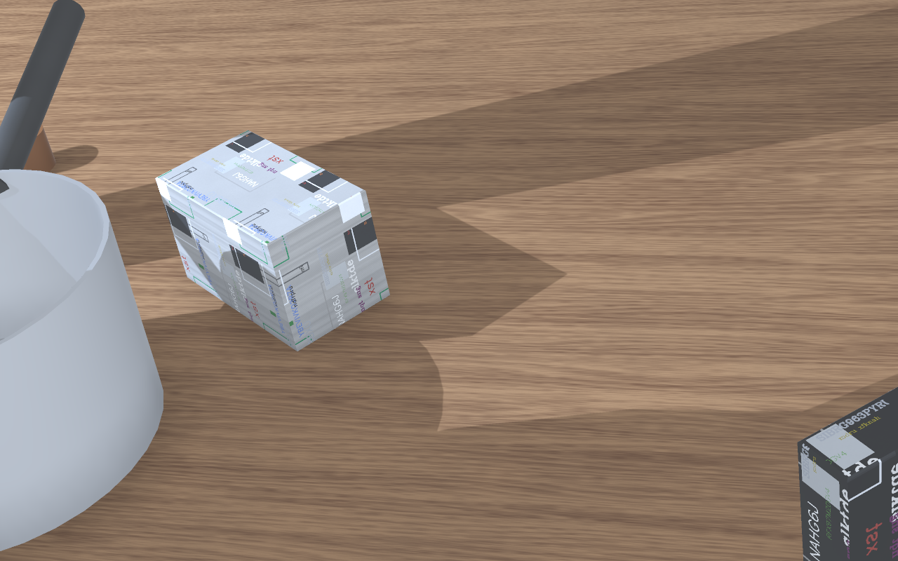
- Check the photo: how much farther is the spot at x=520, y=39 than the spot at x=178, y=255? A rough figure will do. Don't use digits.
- seventeen centimetres
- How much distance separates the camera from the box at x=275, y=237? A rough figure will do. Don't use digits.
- eighty-three centimetres
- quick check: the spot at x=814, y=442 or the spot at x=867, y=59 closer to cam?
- the spot at x=814, y=442
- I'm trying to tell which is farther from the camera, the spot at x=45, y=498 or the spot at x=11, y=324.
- the spot at x=11, y=324
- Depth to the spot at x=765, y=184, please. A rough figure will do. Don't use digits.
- ninety-three centimetres
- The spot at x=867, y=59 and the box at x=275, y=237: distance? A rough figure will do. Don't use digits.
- forty-five centimetres
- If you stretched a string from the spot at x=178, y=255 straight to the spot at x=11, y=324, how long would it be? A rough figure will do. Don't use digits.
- twelve centimetres
